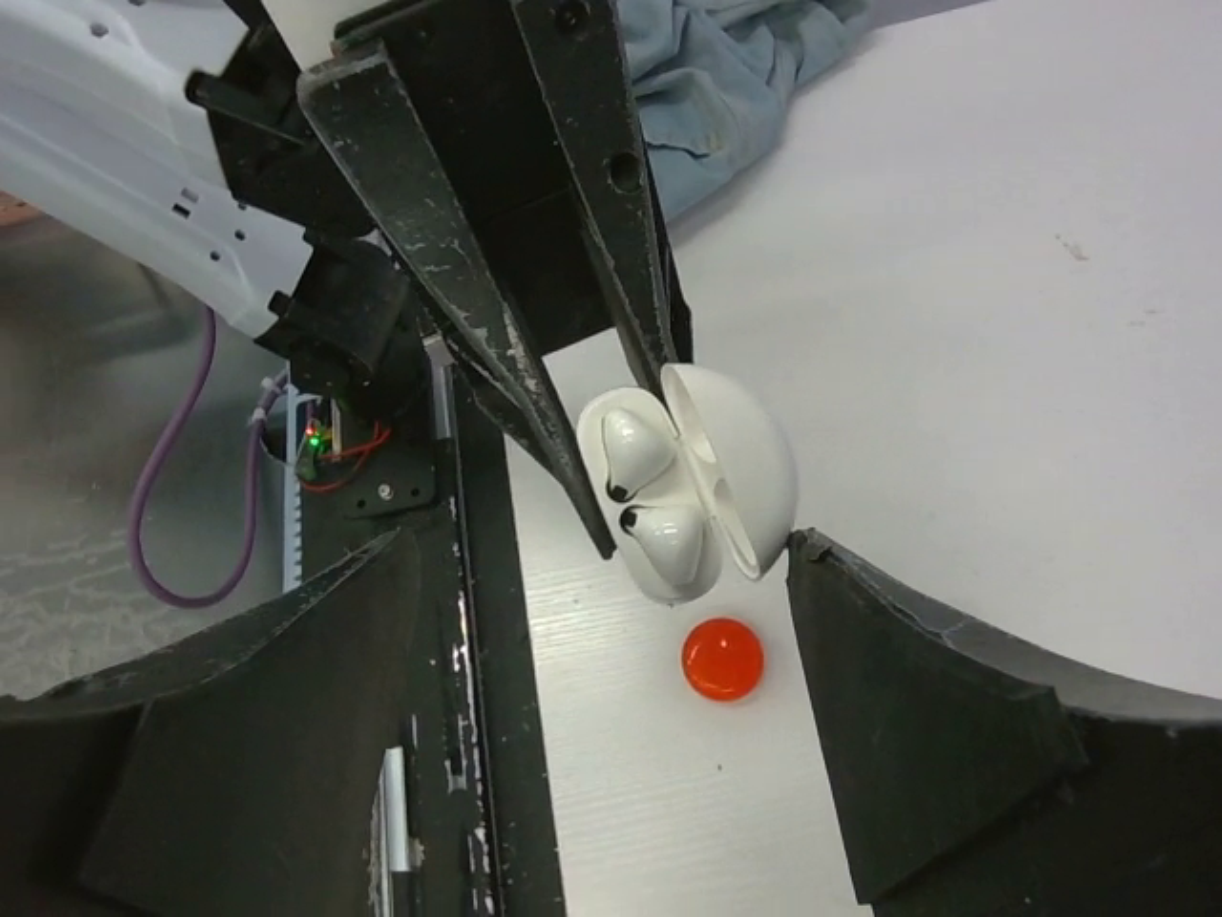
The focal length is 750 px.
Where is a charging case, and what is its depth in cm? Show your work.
Pixel: (697, 507)
Edge pixels: (606, 516), (786, 441)
Size in pixels = √((786 − 606)² + (516 − 441)²) = 195 px
Actual size ≈ 4.1 cm
Distance from the camera = focal length × actual size ÷ size in pixels = 750 × 4.1 ÷ 195 = 15.8 cm
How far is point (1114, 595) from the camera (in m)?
0.437
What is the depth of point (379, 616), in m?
0.122
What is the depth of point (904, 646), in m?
0.090
